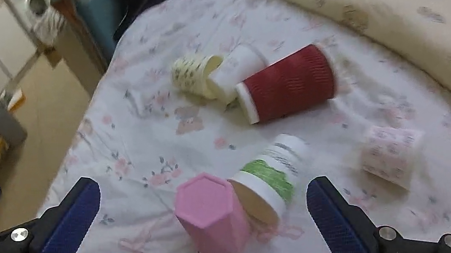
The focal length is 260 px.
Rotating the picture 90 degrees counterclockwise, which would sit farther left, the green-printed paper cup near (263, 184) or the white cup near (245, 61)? the white cup
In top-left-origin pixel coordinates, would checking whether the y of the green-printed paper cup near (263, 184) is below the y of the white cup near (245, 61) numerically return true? no
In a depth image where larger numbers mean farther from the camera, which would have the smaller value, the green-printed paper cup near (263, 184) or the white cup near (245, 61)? the green-printed paper cup
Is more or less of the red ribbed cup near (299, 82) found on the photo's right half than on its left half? more
